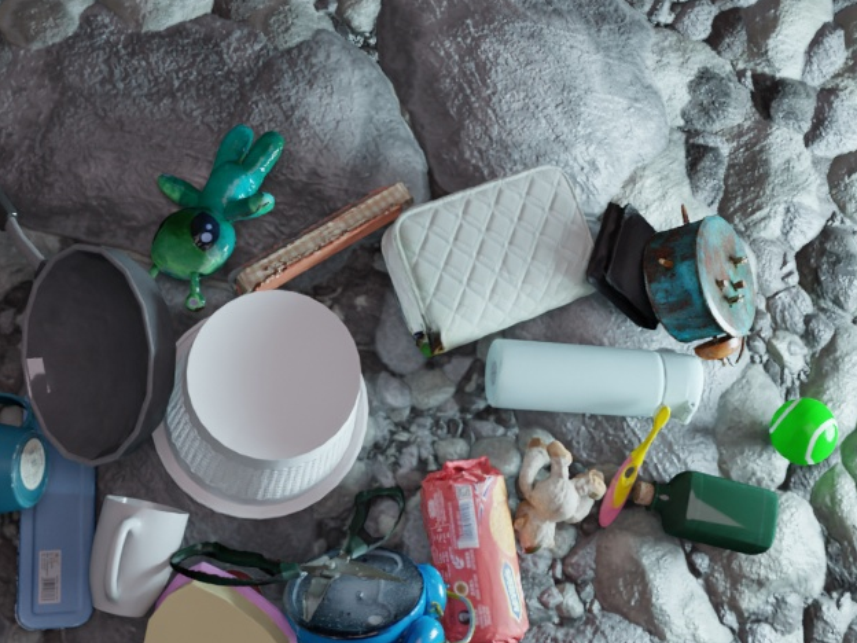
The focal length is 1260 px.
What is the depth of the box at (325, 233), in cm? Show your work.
Edge pixels: (236, 291), (408, 191)
Real size ≈ 18.5 cm
Apparent size = √((408 - 236)² + (291 - 191)²) = 199 px
Depth = focal length × real size / apparent size = 1260 × 18.5 / 199 = 117.1 cm
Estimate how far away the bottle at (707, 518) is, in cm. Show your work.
Edge pixels: (653, 498), (776, 526)
Real size ≈ 12.0 cm
Apparent size = √((776 - 653)² + (526 - 498)²) = 126 px
Depth = focal length × real size / apparent size = 1260 × 12.0 / 126 = 120.0 cm
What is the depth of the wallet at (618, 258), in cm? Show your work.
Edge pixels: (632, 208), (636, 324)
Real size ≈ 11.4 cm
Apparent size = √((636 - 632)² + (324 - 208)²) = 116 px
Depth = focal length × real size / apparent size = 1260 × 11.4 / 116 = 123.8 cm
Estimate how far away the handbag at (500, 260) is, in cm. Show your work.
Edge pixels: (393, 290), (587, 223)
Real size ≈ 19.7 cm
Apparent size = √((587 - 393)² + (290 - 223)²) = 205 px
Depth = focal length × real size / apparent size = 1260 × 19.7 / 205 = 121.1 cm
